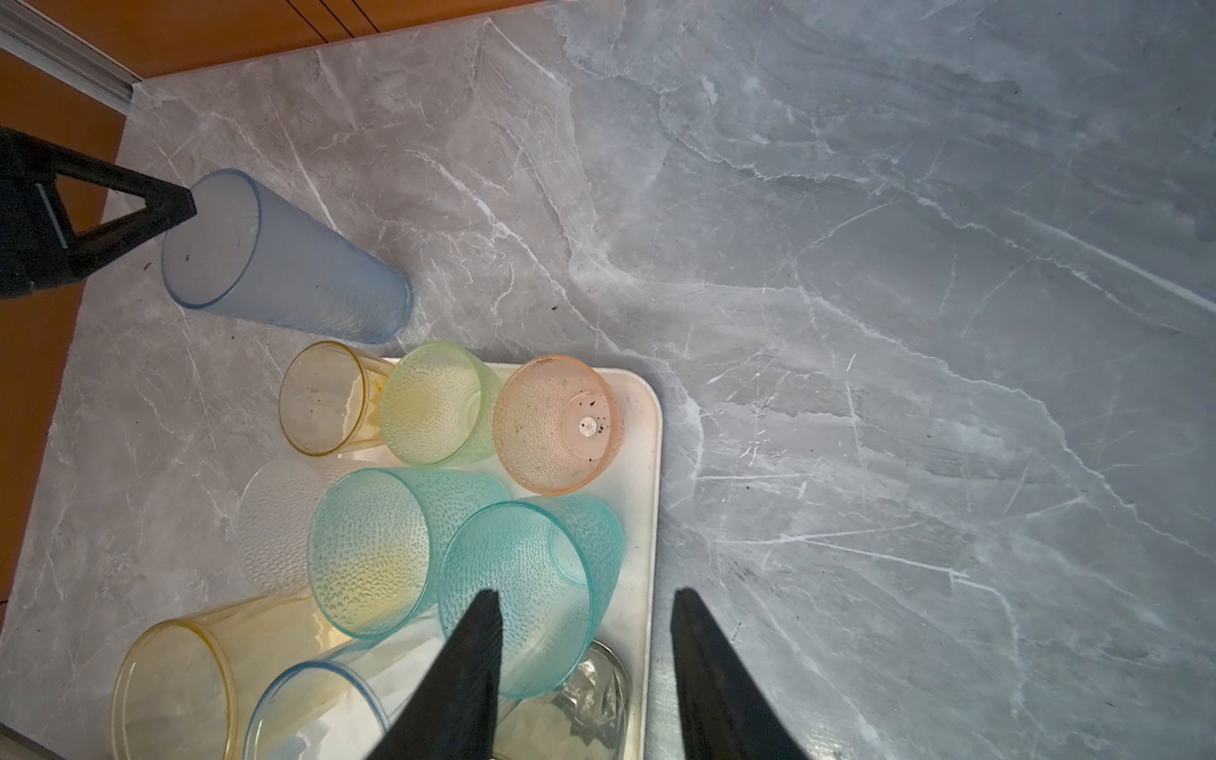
More than 20 centimetres wide: is that true of the tall smoke-grey faceted tumbler near (255, 262)? Return JSON.
Answer: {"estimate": false}
which is deeper the dimpled teal tumbler near (504, 552) or the tall smoke-grey faceted tumbler near (255, 262)
Return JSON.
Answer: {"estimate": "tall smoke-grey faceted tumbler"}
Judging from the image, how far is the dimpled teal tumbler near (504, 552) from the tall smoke-grey faceted tumbler near (255, 262)? (Unit: centimetres) Return JSON.
Answer: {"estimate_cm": 20.8}
